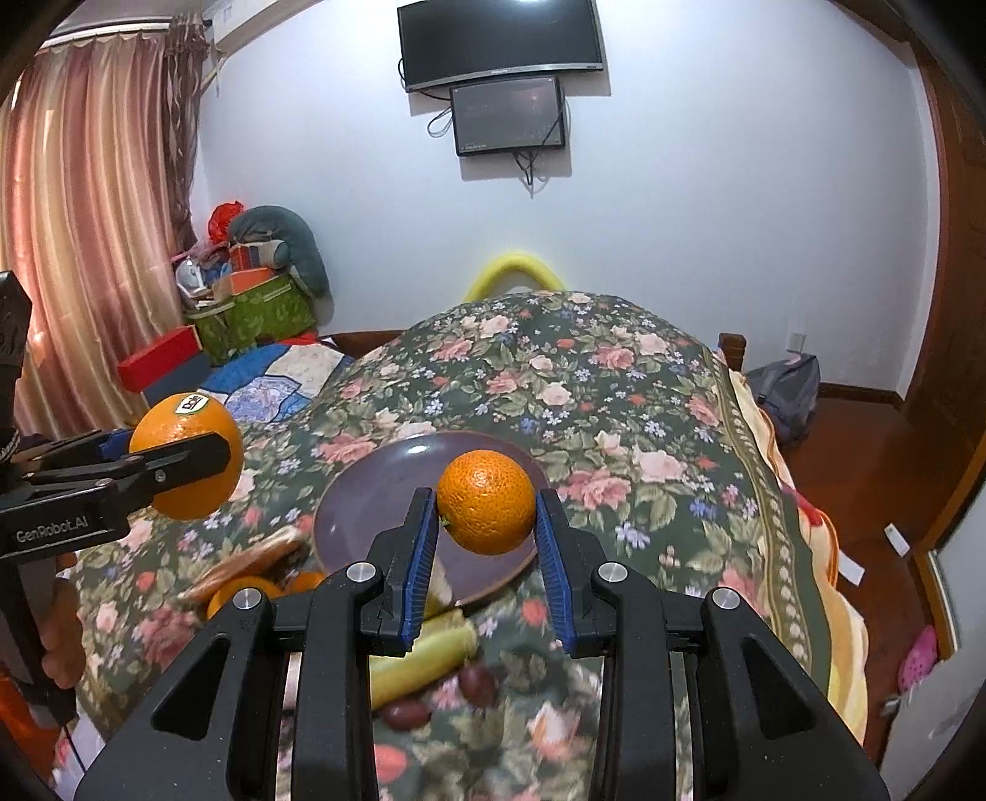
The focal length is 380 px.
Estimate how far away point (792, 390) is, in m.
1.026
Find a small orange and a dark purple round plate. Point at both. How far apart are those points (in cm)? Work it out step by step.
Small orange: at (484, 490), depth ≈ 10.8 cm
Dark purple round plate: at (368, 499), depth ≈ 32.0 cm
Difference across the image ≈ 11.6 cm
Depth difference = 32.0 − 10.8 = 21.2 cm
Straight-line distance = √(difference across the image² + depth difference²) = √(11.6² + 21.2²) = 24.2 cm
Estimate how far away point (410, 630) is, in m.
0.064
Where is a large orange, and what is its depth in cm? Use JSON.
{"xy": [183, 415], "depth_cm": 13.6}
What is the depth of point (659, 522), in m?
0.273
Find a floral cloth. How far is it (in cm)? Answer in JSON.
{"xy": [624, 410], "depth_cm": 41.9}
